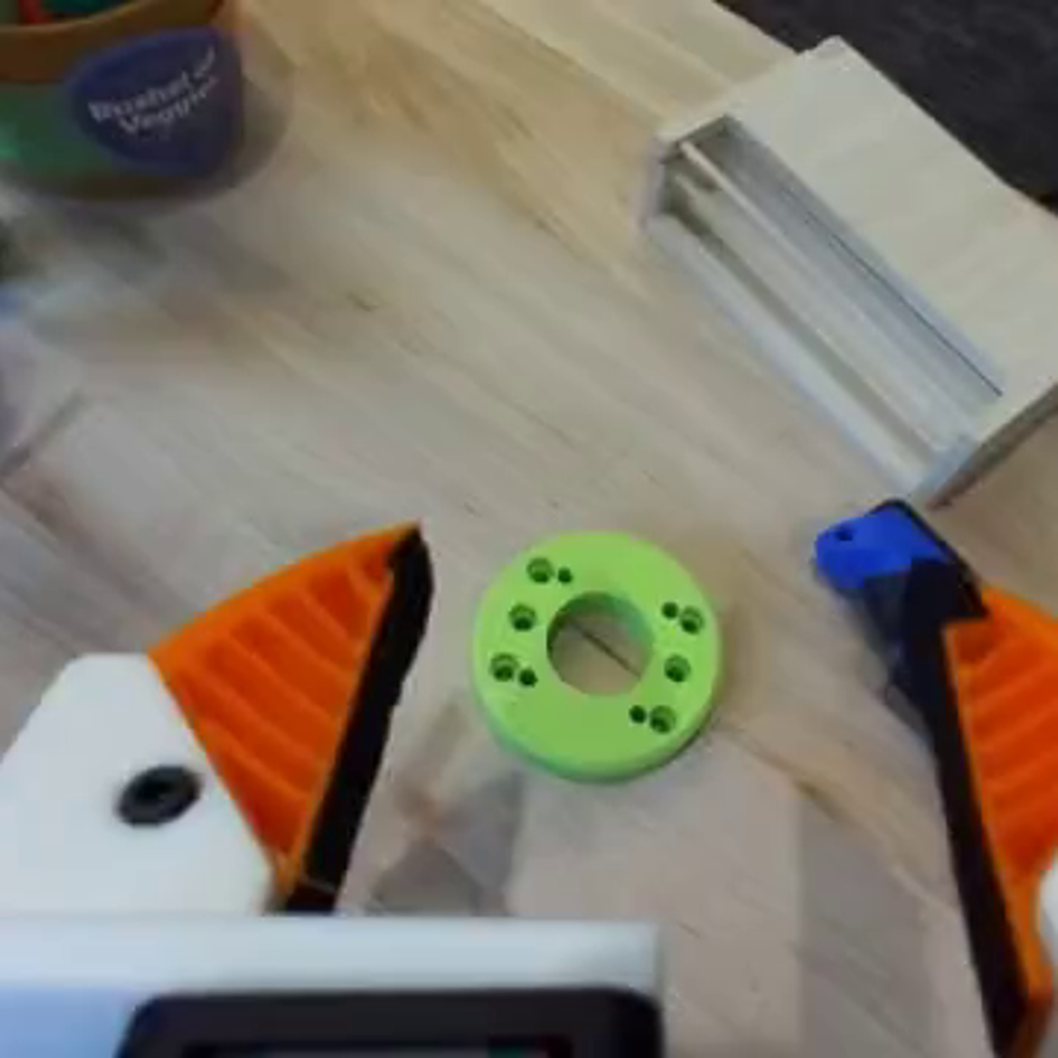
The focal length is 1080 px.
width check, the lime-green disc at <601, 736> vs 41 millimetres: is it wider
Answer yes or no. Yes.
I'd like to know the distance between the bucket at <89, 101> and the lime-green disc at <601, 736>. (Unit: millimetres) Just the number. 293
